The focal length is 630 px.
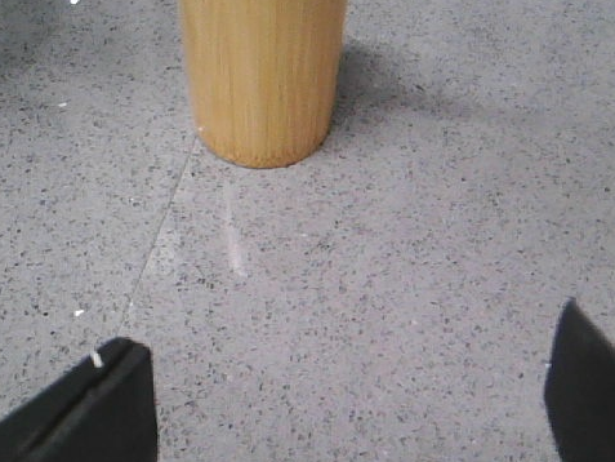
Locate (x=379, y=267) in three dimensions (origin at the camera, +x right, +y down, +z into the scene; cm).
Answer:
(3.7, 1.9, 32.5)

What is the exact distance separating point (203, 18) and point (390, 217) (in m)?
0.140

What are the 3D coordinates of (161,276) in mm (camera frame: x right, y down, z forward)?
(-71, 22, 316)

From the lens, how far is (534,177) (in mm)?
364

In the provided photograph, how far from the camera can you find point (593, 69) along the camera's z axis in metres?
0.419

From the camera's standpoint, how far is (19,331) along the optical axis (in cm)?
29.7

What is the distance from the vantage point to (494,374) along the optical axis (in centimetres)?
29.7

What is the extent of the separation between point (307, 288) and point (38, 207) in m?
0.145

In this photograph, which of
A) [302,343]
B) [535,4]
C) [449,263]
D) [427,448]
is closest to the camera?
[427,448]

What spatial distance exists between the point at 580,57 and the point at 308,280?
0.844 feet

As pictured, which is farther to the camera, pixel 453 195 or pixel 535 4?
pixel 535 4

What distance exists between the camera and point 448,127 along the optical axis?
0.381 meters

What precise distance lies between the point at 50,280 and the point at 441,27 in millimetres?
296

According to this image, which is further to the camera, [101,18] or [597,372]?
[101,18]

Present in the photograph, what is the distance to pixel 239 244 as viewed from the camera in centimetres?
32.8

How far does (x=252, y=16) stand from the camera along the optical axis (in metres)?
0.267

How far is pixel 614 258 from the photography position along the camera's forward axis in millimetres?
336

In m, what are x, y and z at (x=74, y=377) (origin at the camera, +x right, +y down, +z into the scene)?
(-0.035, 0.022, 0.099)

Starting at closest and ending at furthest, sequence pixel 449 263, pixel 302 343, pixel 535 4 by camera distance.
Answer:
1. pixel 302 343
2. pixel 449 263
3. pixel 535 4

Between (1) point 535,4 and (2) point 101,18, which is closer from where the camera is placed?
(2) point 101,18

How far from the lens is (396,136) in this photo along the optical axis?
0.375m

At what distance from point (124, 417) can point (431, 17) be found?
396mm

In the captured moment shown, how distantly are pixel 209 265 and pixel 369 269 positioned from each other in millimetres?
81
